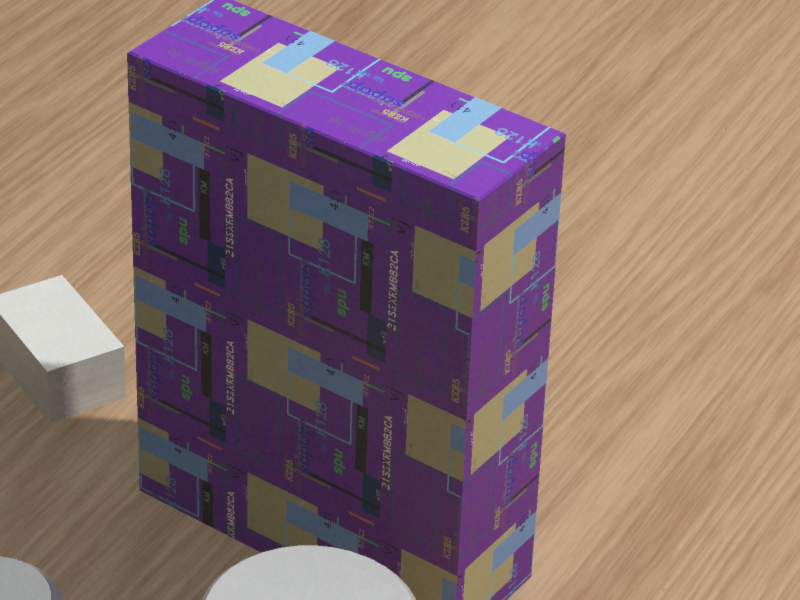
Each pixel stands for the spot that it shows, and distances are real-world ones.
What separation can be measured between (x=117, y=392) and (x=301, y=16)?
353 millimetres

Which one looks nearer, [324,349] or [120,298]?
[324,349]

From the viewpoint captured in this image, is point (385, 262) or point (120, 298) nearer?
point (385, 262)

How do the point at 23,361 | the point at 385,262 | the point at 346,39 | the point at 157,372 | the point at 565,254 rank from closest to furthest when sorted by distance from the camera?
the point at 385,262 < the point at 157,372 < the point at 23,361 < the point at 565,254 < the point at 346,39

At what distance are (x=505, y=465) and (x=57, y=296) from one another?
266mm

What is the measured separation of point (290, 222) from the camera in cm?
108.7

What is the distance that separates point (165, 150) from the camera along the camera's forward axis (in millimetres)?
1111

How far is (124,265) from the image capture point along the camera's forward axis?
1.362 metres

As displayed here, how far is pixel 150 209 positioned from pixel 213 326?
5.4cm

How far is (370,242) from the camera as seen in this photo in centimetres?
106.6

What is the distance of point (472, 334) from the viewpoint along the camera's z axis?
41.63 inches

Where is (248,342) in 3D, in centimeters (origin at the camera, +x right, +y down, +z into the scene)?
(-6.1, 1.7, 113.6)

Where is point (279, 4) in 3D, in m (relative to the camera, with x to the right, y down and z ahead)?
(-0.066, -0.163, 1.568)

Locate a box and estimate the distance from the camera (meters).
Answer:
(340,301), 1.091 meters

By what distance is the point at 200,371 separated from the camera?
45.76 inches

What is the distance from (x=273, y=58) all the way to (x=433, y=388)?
142 mm

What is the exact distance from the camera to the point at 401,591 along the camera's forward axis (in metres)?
0.961

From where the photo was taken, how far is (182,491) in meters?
1.208
